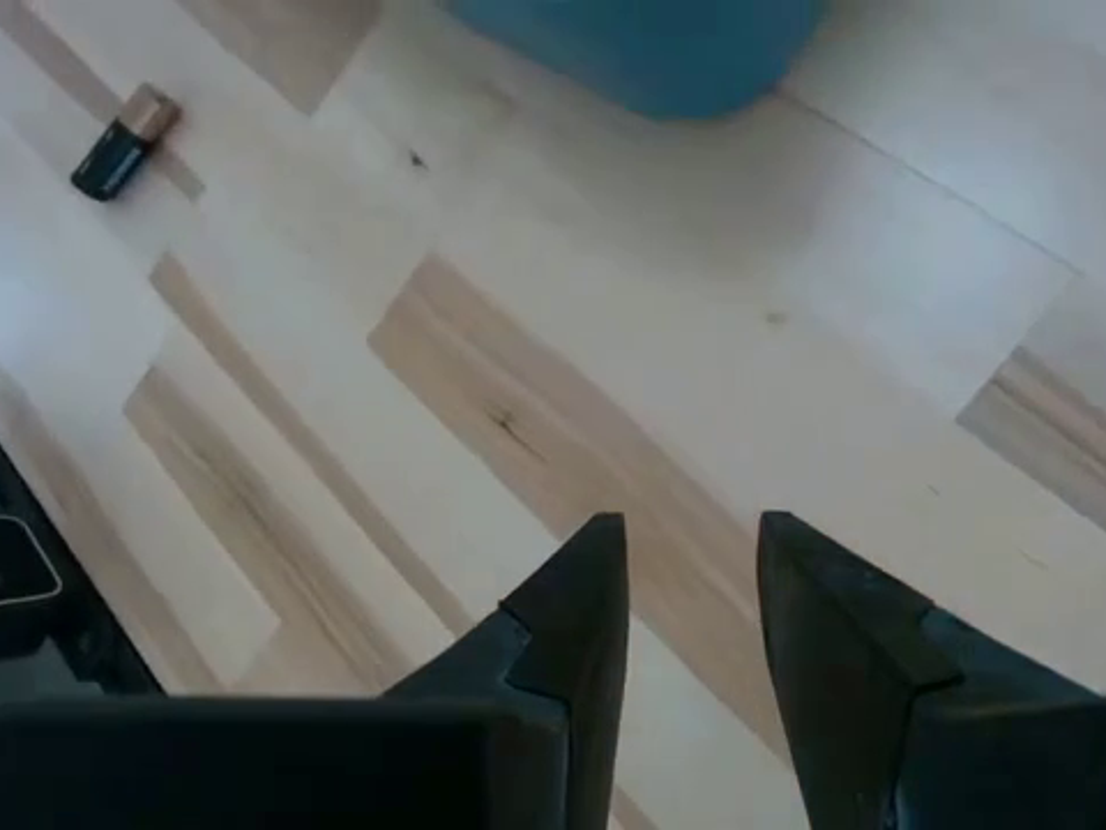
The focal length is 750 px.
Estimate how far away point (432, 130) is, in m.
0.240
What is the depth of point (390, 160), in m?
0.245
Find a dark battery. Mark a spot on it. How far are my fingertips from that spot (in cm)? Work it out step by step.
Where the fingertips would meet: pixel (687, 551), depth ~ 10.9 cm
Dark battery: pixel (148, 116), depth ~ 27.9 cm
Forward = object depth - fingertip depth = 27.9 - 10.9 = 17.0 cm
Right of the fingertips ~ -18.6 cm
Down from the fingertips ~ -13.4 cm
Straight-line distance = sqrt(forward**2 + right**2 + down**2) = sqrt(17.0**2 + (-18.6)**2 + (-13.4)**2) = 28.5 cm
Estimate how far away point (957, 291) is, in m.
0.178
